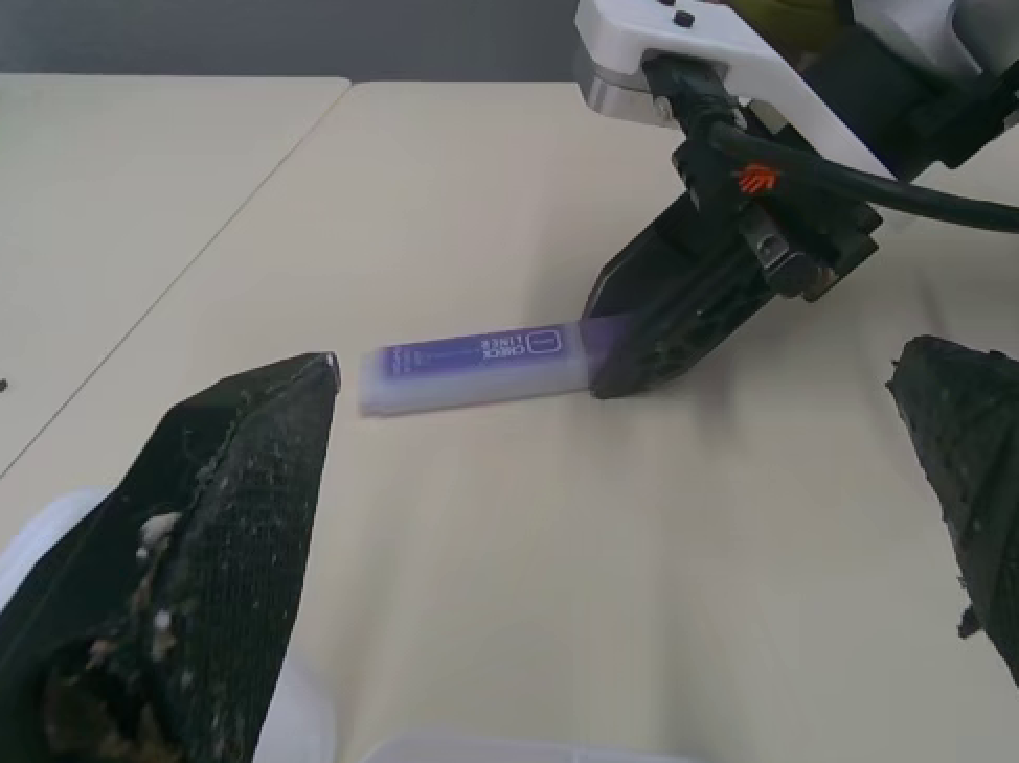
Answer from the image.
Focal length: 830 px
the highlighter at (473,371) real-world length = 3 in
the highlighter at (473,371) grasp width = 1 in
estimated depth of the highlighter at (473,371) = 11 in
